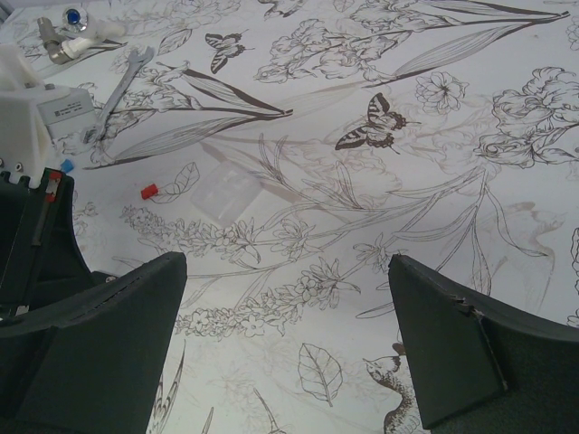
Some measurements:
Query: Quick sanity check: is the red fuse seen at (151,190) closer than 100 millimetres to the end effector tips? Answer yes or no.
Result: No
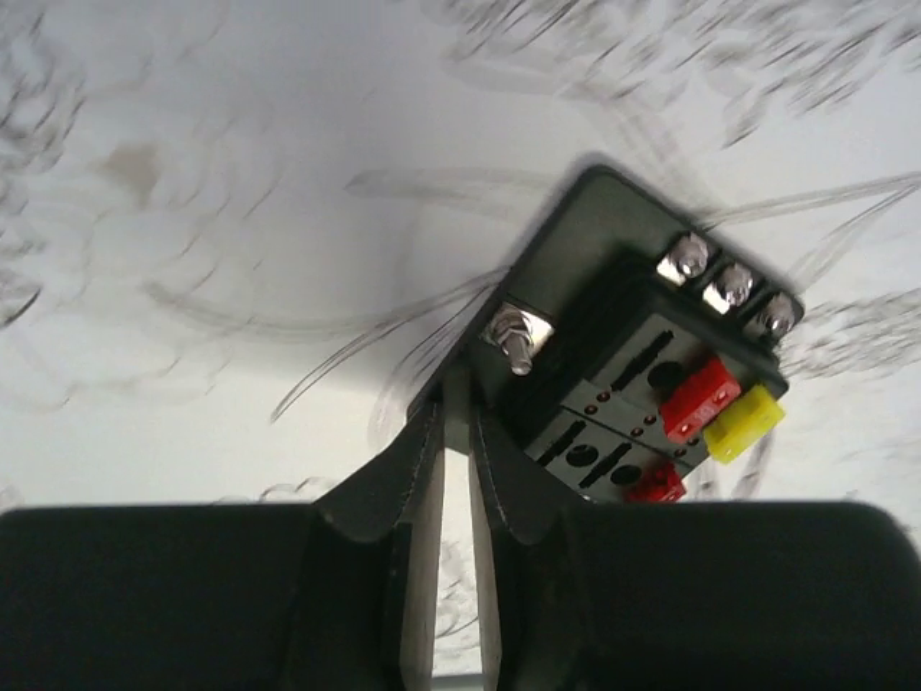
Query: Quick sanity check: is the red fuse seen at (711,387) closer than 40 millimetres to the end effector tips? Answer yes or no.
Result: No
